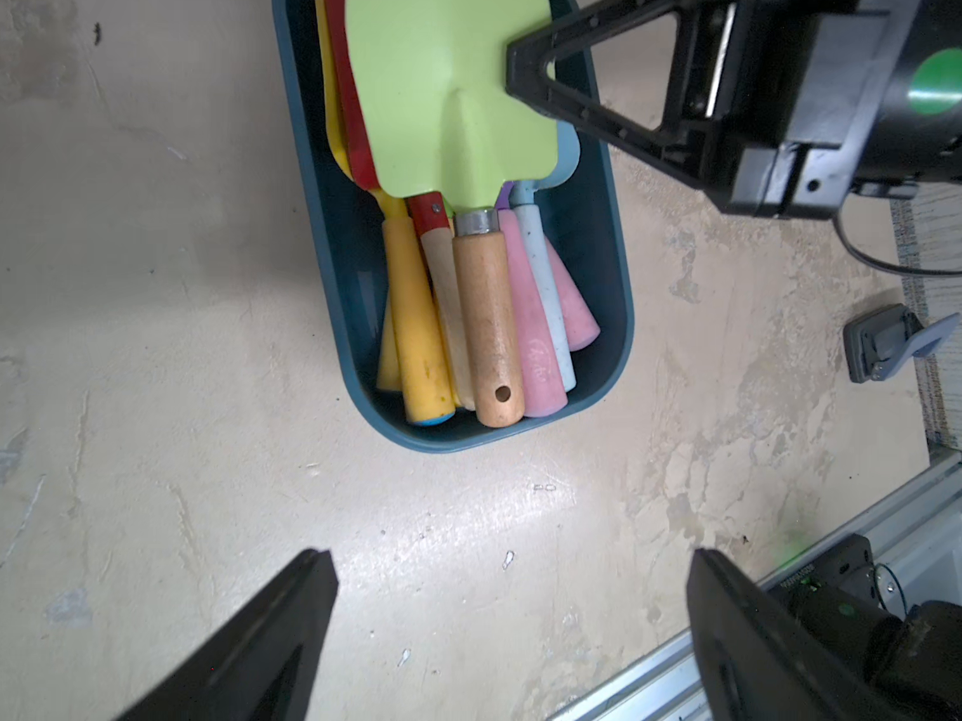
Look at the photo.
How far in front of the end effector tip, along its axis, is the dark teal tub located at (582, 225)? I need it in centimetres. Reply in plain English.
For the fingertips to be even with the dark teal tub located at (582, 225), the arm must advance 20.8 cm.

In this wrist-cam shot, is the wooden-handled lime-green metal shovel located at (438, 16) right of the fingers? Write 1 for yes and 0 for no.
0

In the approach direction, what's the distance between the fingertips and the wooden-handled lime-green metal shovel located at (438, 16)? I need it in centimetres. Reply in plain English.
Ignoring sideways offset, the wooden-handled lime-green metal shovel located at (438, 16) is ahead of the fingertips along the gripper's pointing direction by 11.4 cm.

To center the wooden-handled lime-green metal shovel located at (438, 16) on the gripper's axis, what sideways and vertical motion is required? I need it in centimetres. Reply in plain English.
In the tool frame, pointing the fingers straight at the wooden-handled lime-green metal shovel located at (438, 16) calls for a shift of 2.6 cm to the left and 11.2 cm up.

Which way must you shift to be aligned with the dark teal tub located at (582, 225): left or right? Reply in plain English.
In this image, the dark teal tub located at (582, 225) sits on the gripper's right.

